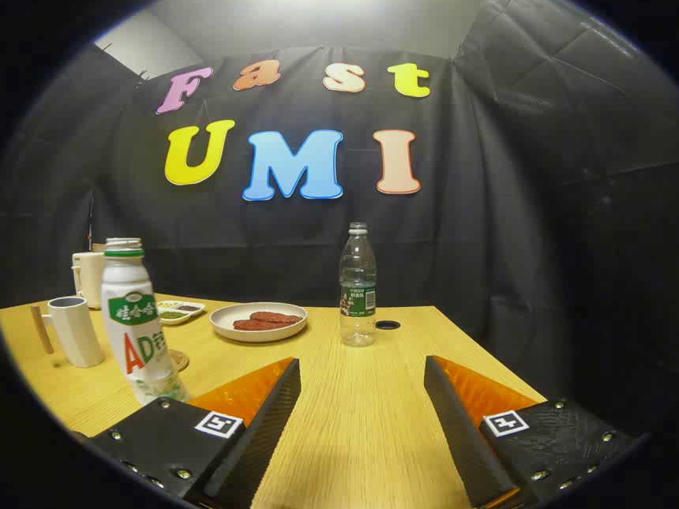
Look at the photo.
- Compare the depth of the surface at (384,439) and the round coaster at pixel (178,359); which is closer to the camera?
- The surface at (384,439) is closer to the camera.
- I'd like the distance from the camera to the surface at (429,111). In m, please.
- Roughly 0.762 meters.
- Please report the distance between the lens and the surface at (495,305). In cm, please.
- About 66.2 centimeters.
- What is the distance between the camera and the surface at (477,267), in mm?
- Somewhere near 709 millimeters.
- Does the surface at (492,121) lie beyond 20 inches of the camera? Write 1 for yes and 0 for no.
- 1
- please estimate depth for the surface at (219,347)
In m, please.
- 0.355 meters.
